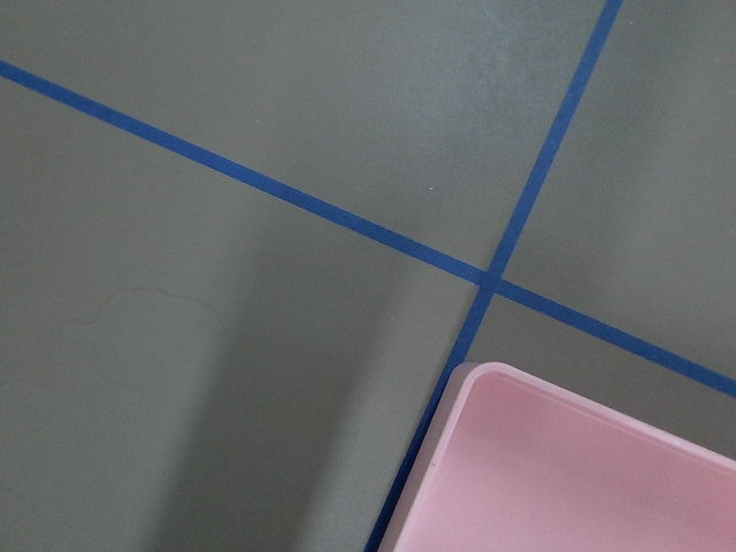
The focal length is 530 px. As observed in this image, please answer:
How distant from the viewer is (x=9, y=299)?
0.359 meters

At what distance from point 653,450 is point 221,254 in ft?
1.001

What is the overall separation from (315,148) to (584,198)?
18.0 centimetres

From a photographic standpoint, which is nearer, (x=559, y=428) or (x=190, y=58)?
(x=559, y=428)

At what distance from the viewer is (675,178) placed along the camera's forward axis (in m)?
0.345

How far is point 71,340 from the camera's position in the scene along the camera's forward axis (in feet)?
1.168

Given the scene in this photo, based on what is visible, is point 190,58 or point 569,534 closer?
point 569,534

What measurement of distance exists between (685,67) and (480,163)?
0.149 metres

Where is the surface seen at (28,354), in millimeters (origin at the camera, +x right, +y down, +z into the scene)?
(-229, 54, 357)

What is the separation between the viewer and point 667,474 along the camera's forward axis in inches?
13.12

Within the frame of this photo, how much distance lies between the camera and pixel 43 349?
0.357 metres

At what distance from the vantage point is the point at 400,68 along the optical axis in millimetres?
357

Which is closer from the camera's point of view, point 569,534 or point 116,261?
point 569,534

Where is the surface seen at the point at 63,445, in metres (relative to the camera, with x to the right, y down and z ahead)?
(-0.203, 0.114, 0.352)

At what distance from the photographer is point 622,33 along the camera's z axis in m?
0.352

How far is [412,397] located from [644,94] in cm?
25.0

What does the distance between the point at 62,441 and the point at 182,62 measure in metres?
0.267

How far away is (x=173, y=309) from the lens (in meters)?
0.354

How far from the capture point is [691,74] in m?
0.348

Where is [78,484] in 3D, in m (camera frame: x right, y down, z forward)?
(-0.192, 0.139, 0.350)

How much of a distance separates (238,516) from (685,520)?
0.283 meters
